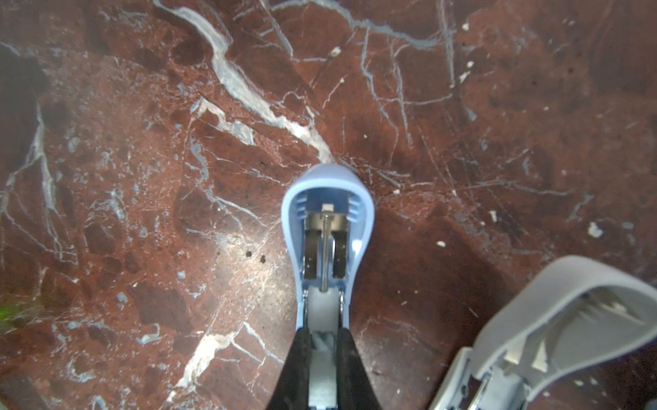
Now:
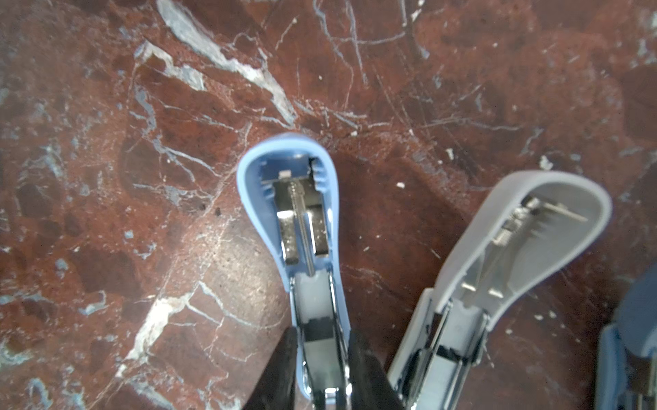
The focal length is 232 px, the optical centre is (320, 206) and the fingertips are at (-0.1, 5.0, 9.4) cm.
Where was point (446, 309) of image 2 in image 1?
[486, 376]
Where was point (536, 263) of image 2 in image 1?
[584, 347]
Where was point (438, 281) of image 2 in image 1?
[478, 344]
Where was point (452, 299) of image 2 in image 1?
[492, 368]
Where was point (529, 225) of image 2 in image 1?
[579, 307]
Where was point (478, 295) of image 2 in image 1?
[519, 366]
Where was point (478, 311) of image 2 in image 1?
[519, 380]
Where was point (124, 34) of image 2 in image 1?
[181, 90]
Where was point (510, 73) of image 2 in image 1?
[561, 137]
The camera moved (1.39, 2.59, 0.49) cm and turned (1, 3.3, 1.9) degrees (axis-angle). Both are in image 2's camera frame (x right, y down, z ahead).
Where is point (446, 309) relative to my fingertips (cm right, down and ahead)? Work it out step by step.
In image 1: (486, 376)
Lens distortion: small
Without the rotation = (486, 376) rotated by (-1, -3.3, -1.9) degrees = (474, 370)
Parallax in y = 370 - 309 = 61 px
Pixels from centre = 370 - 206 = 164 px
Depth = (focal length · move down - pixels from centre · move ahead) / parallax = (232 · 2.59 - 164 · 0.49) / 61 = (600.88 - 80.36) / 61 = 520.52 / 61 = 8.5 cm
Right of the camera ≈ 4.7 cm
Down from the camera ≈ 3.5 cm
From the fingertips = (right, down, depth) - fingertips = (4.7, 3.5, 8.5) - (-0.1, 5.0, 9.4) = (4.8, -1.5, -0.9) cm
Would the fingertips close on that exact spot? maybe
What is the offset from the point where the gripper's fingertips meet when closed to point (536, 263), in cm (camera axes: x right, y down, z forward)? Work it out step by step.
In image 1: (584, 347)
Lens distortion: small
Without the rotation = (584, 347) rotated by (-1, -3.3, -1.9) degrees = (562, 336)
Parallax in y = 336 - 263 = 73 px
Pixels from centre = 336 - 206 = 130 px
Depth = (focal length · move down - pixels from centre · move ahead) / parallax = (232 · 2.59 - 130 · 0.49) / 73 = (600.88 - 63.7) / 73 = 537.18 / 73 = 7.4 cm
Right of the camera = (x - centre x) · depth / focal length = (536 - 320) · 7.4 / 232 = 6.9 cm
Down from the camera = (y - centre y) · depth / focal length = (263 - 206) · 7.4 / 232 = 1.8 cm
From the fingertips = (right, down, depth) - fingertips = (6.9, 1.8, 7.4) - (-0.1, 5.0, 9.4) = (7.0, -3.2, -2.0) cm
Would the fingertips close on that exact spot? no
